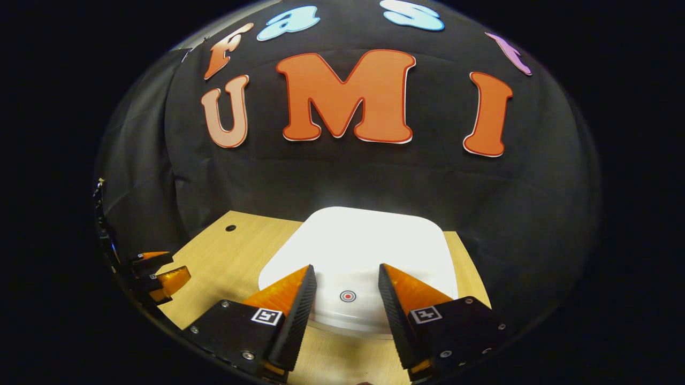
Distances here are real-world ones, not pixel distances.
[request] Can you estimate how far the point at (x=257, y=153) is from the point at (x=421, y=216)?
[reply] 61.1 cm
[request] In this photo, does the point at (x=421, y=216) lie less than 30 cm from the point the shot was taken from? Answer yes or no.
[reply] no
[request] depth check: the point at (x=286, y=73) beyond the point at (x=486, y=220)? Answer yes or no.
[reply] no
[request] Could you estimate how far the point at (x=344, y=75) is from the camera?
[reply] 31.7 cm
[request] Is the point at (x=247, y=231) nearer the camera than the point at (x=257, y=153), or is it the reverse?
[reply] the point at (x=257, y=153)
[request] Can you tell how far the point at (x=306, y=95) is from the camera?
[reply] 36.6 cm
[request] what's the real distance the point at (x=286, y=73) to the point at (x=486, y=220)
[reply] 85.9 cm
